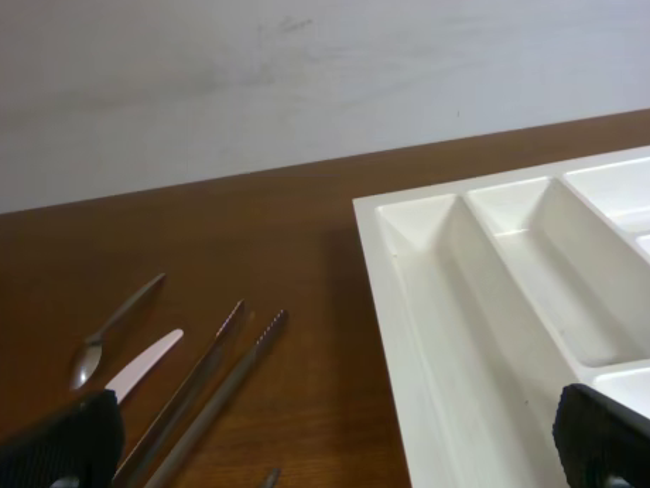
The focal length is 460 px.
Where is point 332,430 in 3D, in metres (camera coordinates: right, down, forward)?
(0.005, 0.114, 0.279)

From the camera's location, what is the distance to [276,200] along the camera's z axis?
54.9 centimetres

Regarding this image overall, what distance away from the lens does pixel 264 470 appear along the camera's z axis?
0.27 m

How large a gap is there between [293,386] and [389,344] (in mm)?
87

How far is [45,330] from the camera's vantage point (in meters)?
0.42

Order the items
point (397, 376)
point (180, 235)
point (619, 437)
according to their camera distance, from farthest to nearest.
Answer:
point (180, 235) > point (397, 376) > point (619, 437)

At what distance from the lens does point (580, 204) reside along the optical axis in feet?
1.15

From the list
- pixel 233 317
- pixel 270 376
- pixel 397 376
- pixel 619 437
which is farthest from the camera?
pixel 233 317

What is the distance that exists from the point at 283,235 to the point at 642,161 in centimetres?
33.8

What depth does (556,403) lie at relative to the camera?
256 mm

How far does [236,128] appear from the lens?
600mm

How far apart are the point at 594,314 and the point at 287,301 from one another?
0.23 m

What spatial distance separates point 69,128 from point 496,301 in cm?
56.1

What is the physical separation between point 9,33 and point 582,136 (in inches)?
27.30

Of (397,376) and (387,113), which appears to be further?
(387,113)

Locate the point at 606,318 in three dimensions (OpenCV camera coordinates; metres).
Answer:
(0.198, 0.053, 0.312)

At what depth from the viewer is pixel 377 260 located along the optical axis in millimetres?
331

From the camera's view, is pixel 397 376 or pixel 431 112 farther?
pixel 431 112

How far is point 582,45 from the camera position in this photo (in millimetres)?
543

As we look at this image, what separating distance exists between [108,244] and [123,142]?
0.503 feet

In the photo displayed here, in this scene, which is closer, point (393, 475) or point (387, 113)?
point (393, 475)

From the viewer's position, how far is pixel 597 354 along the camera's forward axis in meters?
0.29

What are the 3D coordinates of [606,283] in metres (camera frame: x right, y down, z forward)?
(0.205, 0.029, 0.324)
